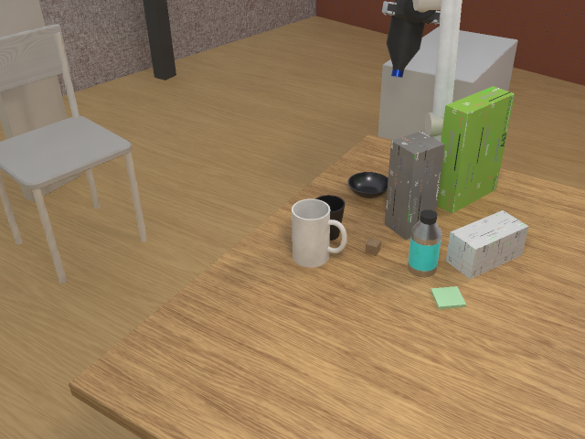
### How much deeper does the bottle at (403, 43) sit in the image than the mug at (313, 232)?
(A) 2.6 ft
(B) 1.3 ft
B

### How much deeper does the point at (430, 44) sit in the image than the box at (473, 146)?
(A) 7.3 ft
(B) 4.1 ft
B

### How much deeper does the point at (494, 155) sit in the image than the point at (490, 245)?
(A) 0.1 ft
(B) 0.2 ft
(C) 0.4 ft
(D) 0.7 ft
D

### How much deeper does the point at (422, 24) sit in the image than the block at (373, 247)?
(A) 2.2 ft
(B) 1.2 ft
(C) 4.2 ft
B

